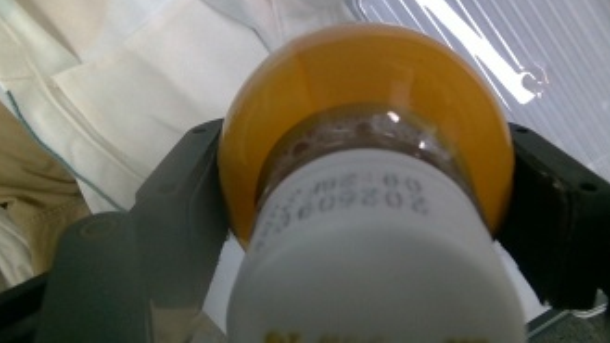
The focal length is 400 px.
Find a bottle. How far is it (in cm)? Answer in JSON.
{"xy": [366, 149], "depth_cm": 6.7}
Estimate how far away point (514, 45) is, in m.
0.298
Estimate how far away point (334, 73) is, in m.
0.077
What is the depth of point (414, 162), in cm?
6.5
